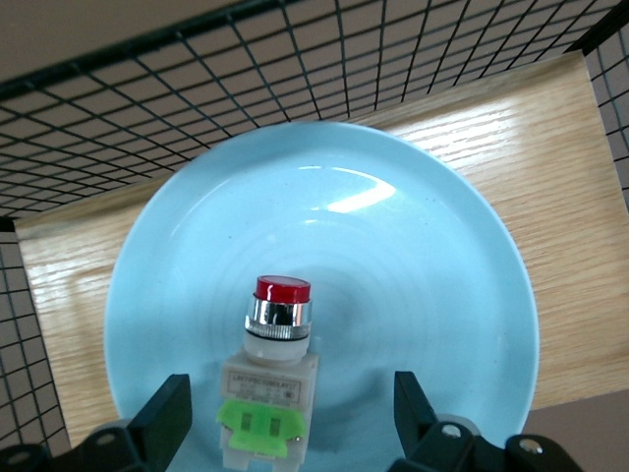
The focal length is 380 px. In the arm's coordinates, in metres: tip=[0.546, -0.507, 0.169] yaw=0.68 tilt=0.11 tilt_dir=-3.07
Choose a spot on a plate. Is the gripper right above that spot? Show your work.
Plate: at (413, 256)
Spot straight below the gripper: (293, 384)
Error right in the picture: about 0.053 m
Error up in the picture: about 0.053 m
Picture right, in the arm's axes = (cos(yaw), sin(yaw)) = (cos(0.68), sin(0.68)) = (0.778, 0.629)
Picture up, in the arm's axes = (-sin(yaw), cos(yaw)) = (-0.629, 0.778)
Move = error right * picture right + error up * picture up = 0.053 * (0.778, 0.629) + 0.053 * (-0.629, 0.778) = (0.008, 0.075) m
Target = tip + move = (0.546, -0.507) + (0.008, 0.075) = (0.554, -0.432) m
Distance to move = sqrt(0.008^2 + 0.075^2) = 0.075 m
Lined up (within 0.02 m)? 0.075 >= 0.02, so no
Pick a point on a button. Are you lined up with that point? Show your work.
Button: at (275, 379)
Spot straight below the gripper: (293, 384)
Error right in the picture: about -0.005 m
Error up in the picture: about 0.008 m
Picture right, in the arm's axes = (cos(yaw), sin(yaw)) = (cos(0.68), sin(0.68)) = (0.778, 0.629)
Picture up, in the arm's axes = (-sin(yaw), cos(yaw)) = (-0.629, 0.778)
Move = error right * picture right + error up * picture up = -0.005 * (0.778, 0.629) + 0.008 * (-0.629, 0.778) = (-0.009, 0.003) m
Target = tip + move = (0.546, -0.507) + (-0.009, 0.003) = (0.537, -0.504) m
Distance to move = sqrt((-0.009)^2 + 0.003^2) = 0.009 m
Lined up (within 0.02 m)? 0.009 < 0.02, so yes
